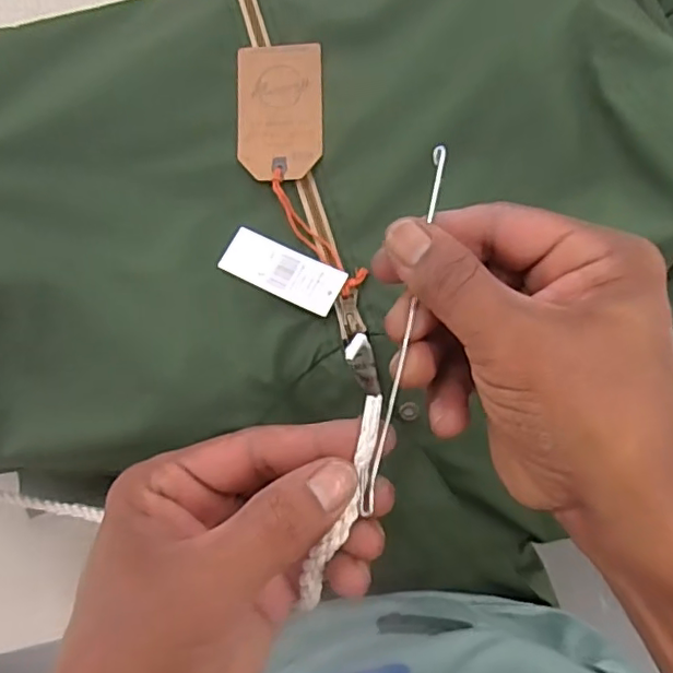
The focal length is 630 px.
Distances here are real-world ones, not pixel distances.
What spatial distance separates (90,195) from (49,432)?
0.156 m

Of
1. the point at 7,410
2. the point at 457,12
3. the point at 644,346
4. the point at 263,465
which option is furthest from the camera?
the point at 457,12

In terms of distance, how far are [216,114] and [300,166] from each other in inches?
2.85

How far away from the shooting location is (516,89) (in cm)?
40.3

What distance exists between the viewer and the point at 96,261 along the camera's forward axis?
402 mm

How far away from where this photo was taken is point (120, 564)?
198 mm

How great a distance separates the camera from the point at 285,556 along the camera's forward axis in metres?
0.191

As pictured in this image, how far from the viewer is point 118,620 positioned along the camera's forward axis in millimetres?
190

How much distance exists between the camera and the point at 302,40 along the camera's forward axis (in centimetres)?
44.8

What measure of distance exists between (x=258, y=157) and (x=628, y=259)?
11.50 inches

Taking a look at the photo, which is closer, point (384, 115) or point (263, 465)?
point (263, 465)

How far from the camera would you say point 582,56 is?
1.327 ft

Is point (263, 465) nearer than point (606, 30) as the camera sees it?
Yes

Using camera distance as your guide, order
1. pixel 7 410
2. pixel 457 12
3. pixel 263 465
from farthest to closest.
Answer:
pixel 457 12, pixel 7 410, pixel 263 465

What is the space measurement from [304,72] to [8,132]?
0.205 m

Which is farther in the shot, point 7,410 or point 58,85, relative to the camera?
point 58,85

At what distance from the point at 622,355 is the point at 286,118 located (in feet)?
1.050

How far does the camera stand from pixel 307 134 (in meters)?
0.431

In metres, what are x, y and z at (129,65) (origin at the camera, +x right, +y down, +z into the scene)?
(-0.147, -0.193, 0.446)

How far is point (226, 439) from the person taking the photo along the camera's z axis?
219mm

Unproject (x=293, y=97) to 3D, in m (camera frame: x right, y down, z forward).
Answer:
(-0.030, -0.166, 0.438)

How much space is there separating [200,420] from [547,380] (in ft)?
0.851

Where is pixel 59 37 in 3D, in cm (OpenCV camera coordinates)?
(-19.9, -21.5, 45.2)
